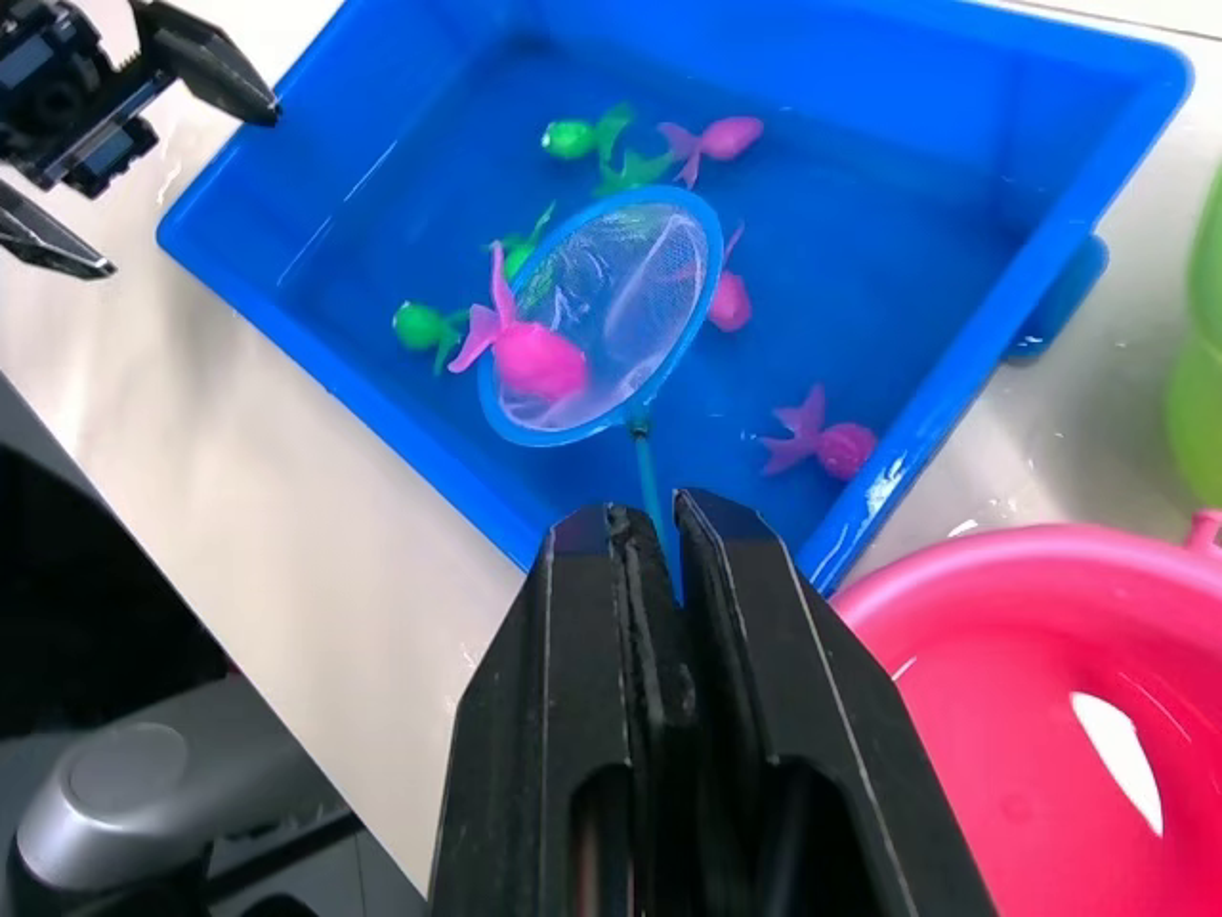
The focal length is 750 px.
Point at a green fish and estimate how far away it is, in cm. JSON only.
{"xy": [566, 138], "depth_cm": 29.9}
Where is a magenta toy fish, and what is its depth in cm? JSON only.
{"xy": [842, 447], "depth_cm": 22.5}
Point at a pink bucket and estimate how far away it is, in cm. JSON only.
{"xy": [1051, 654], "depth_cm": 19.4}
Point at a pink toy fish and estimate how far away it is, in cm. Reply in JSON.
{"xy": [541, 363], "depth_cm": 20.4}
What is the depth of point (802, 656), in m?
0.063
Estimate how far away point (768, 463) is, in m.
0.237
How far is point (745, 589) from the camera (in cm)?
6.8
